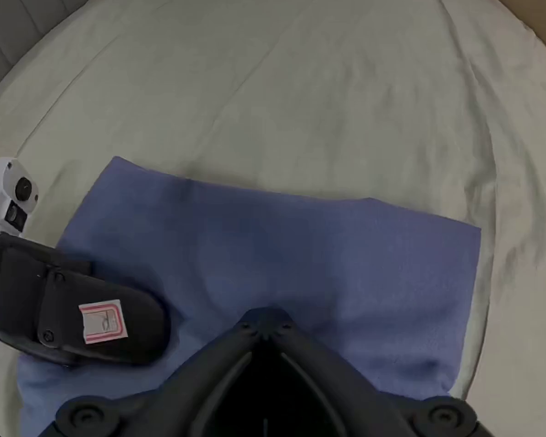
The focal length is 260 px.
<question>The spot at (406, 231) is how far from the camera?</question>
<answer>approx. 13.7 cm</answer>
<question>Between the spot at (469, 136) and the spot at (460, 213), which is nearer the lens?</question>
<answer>the spot at (460, 213)</answer>
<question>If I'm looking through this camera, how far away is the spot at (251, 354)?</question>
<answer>approx. 7.7 cm</answer>
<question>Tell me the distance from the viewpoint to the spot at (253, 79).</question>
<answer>approx. 21.1 cm</answer>
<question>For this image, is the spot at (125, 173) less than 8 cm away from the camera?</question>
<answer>no</answer>
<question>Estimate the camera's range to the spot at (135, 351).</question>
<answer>approx. 10.0 cm</answer>
